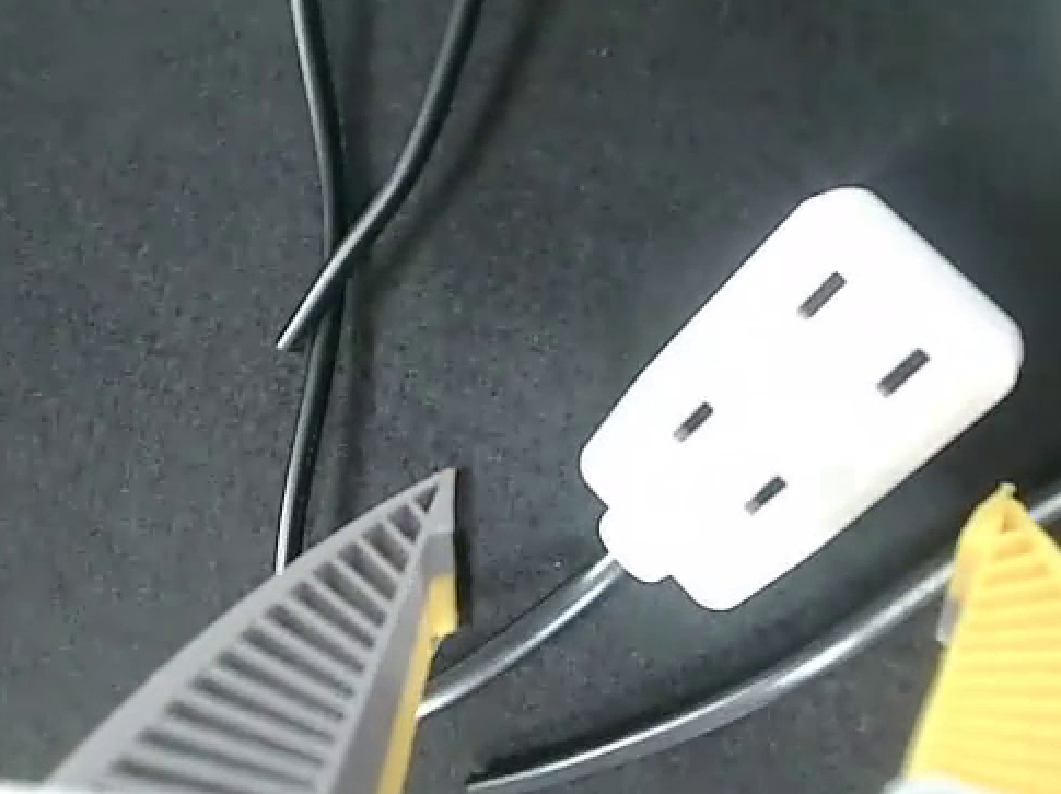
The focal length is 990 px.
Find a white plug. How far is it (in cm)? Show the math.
Pixel: (849, 351)
Endpoints: (637, 577), (941, 259)
Size in pixels = √((941 - 637)² + (577 - 259)²) = 440 px
Real size ≈ 5.0 cm
Depth = focal length · real size / size in pixels = 990 · 5.0 / 440 = 11.2 cm
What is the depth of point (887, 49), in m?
0.117
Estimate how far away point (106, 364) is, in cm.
17.6
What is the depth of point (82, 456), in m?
0.182
